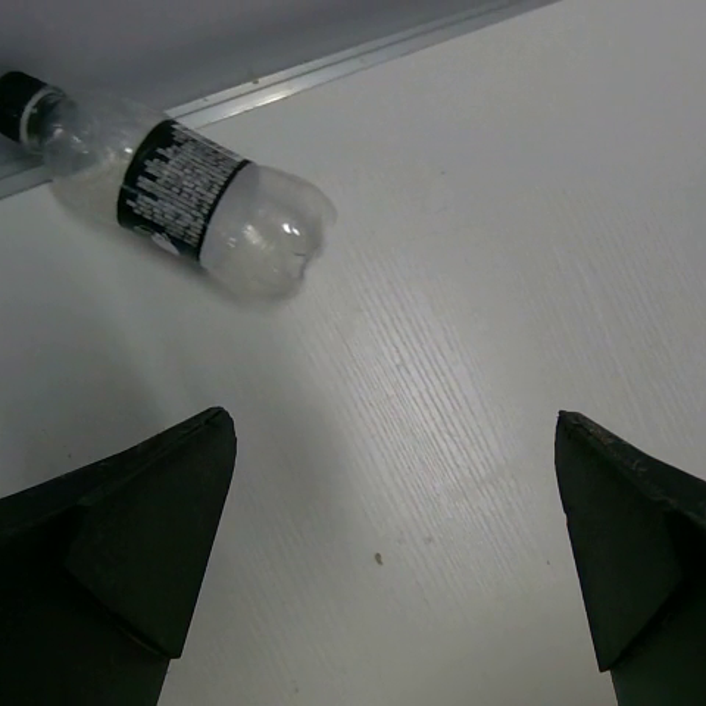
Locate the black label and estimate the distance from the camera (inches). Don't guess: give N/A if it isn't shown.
(x=189, y=183), 9.7 inches

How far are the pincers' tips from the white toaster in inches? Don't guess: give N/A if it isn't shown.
N/A

